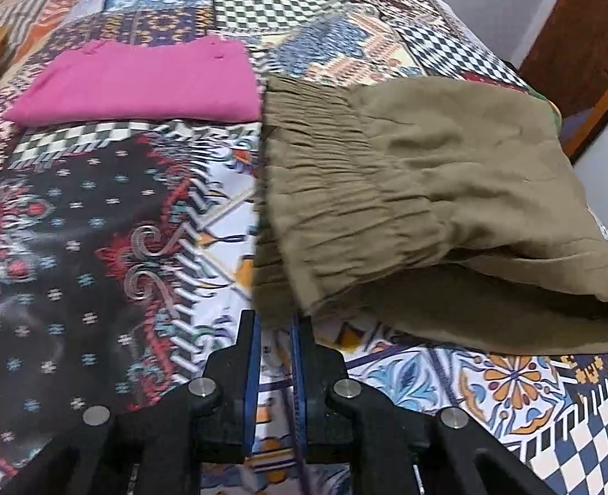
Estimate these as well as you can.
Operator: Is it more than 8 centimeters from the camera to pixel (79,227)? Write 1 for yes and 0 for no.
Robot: 1
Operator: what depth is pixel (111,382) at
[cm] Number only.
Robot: 14.4
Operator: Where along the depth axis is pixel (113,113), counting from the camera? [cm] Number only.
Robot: 24.6
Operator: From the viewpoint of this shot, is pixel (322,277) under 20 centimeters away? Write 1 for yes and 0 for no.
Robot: 1
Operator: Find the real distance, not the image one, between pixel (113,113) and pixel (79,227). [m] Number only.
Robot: 0.142
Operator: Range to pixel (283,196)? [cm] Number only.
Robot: 13.9
